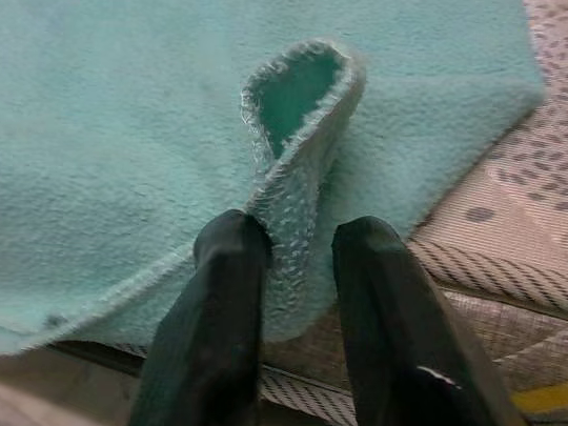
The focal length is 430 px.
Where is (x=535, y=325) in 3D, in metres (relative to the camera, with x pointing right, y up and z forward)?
(0.058, -0.026, 0.102)

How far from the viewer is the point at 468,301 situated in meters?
0.104

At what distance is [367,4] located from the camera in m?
0.149

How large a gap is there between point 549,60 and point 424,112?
52 mm

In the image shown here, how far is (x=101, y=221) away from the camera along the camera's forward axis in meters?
0.119

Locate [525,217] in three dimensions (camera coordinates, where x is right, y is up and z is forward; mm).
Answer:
(62, -1, 113)

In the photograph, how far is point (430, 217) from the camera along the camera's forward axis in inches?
4.60

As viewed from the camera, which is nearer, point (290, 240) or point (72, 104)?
point (290, 240)

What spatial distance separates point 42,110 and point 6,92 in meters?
0.018

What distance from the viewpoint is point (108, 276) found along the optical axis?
0.380 ft

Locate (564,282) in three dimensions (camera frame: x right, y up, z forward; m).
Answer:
(0.066, -0.016, 0.104)

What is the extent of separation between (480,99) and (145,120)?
0.096 m

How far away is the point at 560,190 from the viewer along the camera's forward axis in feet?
0.385

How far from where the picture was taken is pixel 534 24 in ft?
0.493

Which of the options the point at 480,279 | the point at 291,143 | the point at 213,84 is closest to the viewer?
the point at 291,143

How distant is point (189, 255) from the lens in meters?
0.098

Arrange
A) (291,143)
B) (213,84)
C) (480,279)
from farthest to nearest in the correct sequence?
(213,84), (480,279), (291,143)

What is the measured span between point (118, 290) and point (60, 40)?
10.8 centimetres

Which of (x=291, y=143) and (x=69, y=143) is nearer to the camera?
(x=291, y=143)

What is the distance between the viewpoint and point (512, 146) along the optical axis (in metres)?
0.121

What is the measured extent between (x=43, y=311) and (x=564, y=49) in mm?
181

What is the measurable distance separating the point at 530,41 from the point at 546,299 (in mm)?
86
